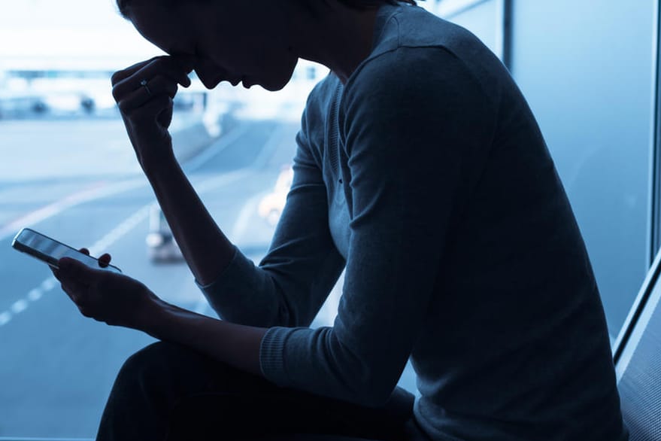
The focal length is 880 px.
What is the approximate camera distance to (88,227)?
304 cm

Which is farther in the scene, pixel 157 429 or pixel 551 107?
pixel 551 107

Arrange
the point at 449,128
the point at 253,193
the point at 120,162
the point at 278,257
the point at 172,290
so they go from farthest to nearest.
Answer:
the point at 253,193
the point at 172,290
the point at 120,162
the point at 278,257
the point at 449,128

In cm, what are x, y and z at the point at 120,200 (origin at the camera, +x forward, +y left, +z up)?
(347, 84, 8)

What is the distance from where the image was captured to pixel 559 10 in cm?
219

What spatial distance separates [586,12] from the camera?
206 centimetres

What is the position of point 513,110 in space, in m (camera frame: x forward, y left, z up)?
(0.89, -0.18, 0.11)

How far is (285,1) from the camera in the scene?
38.0 inches

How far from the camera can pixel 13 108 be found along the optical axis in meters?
2.44

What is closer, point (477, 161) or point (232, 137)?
point (477, 161)

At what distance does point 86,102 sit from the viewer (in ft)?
7.32

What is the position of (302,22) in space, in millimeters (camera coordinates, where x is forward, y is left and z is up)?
(987, 32, 221)

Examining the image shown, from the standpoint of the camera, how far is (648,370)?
1.24m

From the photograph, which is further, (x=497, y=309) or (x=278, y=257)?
(x=278, y=257)

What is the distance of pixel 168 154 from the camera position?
115 cm

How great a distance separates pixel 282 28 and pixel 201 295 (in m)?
0.38

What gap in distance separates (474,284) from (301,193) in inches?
14.6

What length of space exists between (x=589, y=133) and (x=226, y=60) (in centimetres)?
133

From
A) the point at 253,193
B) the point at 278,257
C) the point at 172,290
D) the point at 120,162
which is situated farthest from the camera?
the point at 253,193

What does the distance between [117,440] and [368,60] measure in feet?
1.54

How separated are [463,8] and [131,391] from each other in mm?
2301

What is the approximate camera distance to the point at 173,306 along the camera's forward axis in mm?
1003

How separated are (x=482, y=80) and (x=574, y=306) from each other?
249 millimetres
